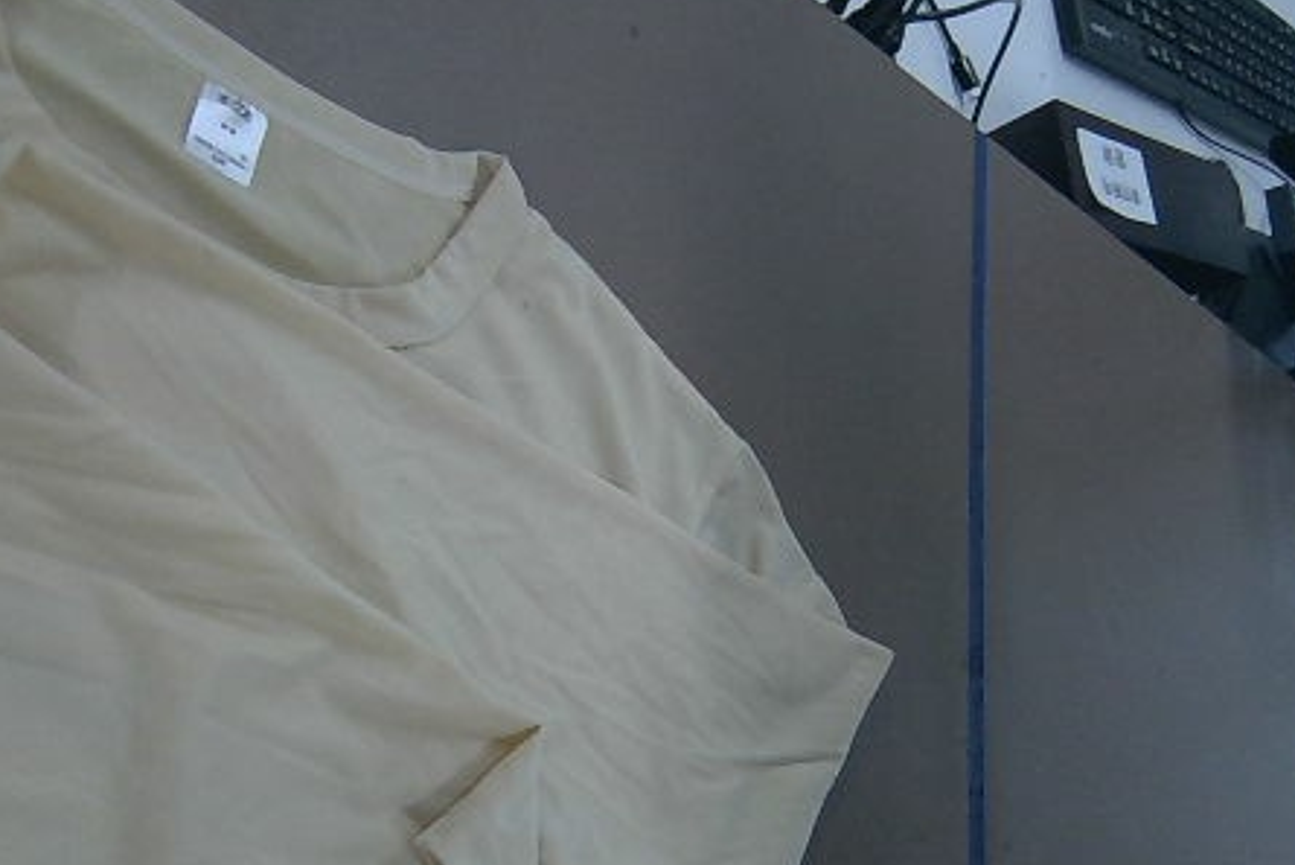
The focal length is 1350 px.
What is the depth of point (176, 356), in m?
0.356
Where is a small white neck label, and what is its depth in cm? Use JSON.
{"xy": [225, 138], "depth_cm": 37.8}
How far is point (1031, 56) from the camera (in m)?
0.925
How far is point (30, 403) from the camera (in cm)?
32.6
